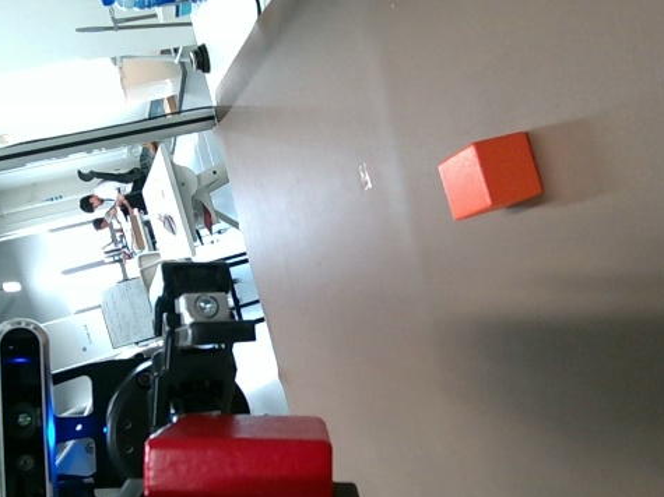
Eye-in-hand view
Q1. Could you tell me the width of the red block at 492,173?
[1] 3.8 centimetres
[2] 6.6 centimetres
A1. [2]

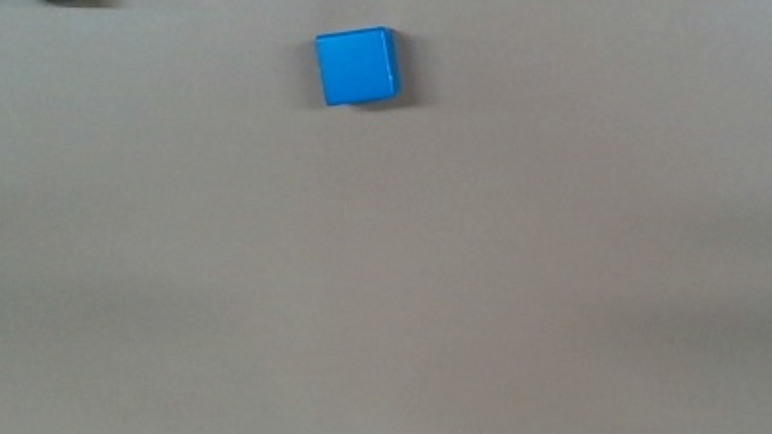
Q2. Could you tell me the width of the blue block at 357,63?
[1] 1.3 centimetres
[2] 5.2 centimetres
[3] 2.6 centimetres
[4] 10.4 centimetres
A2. [2]

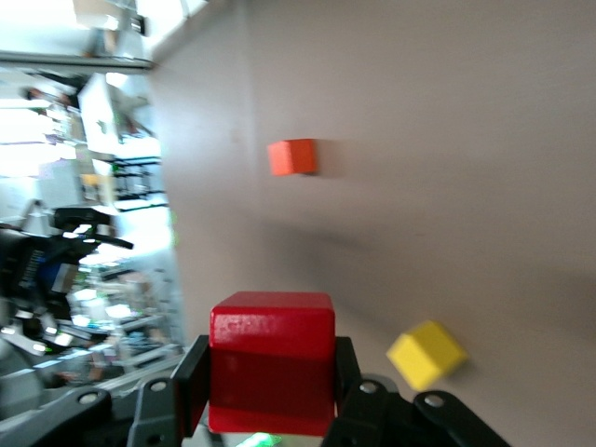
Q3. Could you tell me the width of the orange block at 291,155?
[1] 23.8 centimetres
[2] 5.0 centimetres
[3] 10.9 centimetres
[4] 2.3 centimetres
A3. [2]

